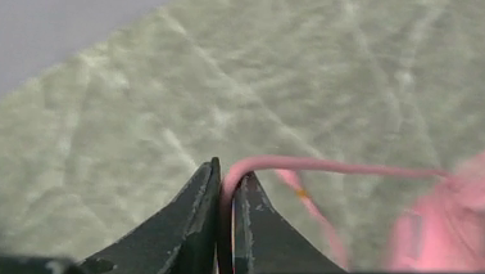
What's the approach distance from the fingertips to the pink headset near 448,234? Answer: 0.069 metres
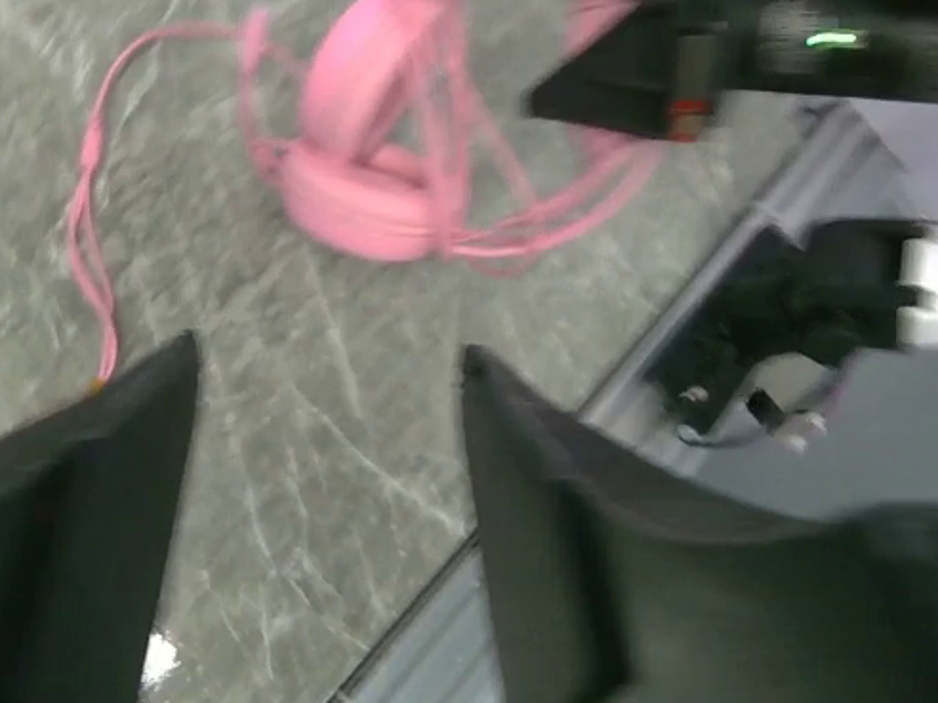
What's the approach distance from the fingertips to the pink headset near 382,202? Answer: 0.198 metres
